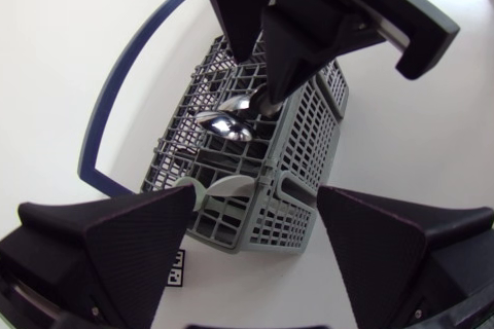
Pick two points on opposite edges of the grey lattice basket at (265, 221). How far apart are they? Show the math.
Real size ≈ 18.1 cm
Edges: (169, 122), (329, 171)
Size in pixels = sqrt((329 - 169)^2 + (171 - 122)^2) = 167 px
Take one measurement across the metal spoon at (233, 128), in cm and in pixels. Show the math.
Real size ≈ 3.9 cm
Edges: (198, 113), (253, 137)
Size in pixels = sqrt((253 - 198)^2 + (137 - 113)^2) = 60 px
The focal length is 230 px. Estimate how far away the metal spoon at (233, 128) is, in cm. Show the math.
Depth = focal length * real size / size in pixels = 230 * 3.9 / 60 = 14.9 cm
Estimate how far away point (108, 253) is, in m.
0.041
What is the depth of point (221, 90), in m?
0.213
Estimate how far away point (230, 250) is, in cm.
13.3
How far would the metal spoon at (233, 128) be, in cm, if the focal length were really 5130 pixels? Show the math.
Depth = focal length * real size / size in pixels = 5130 * 3.9 / 60 = 333.4 cm
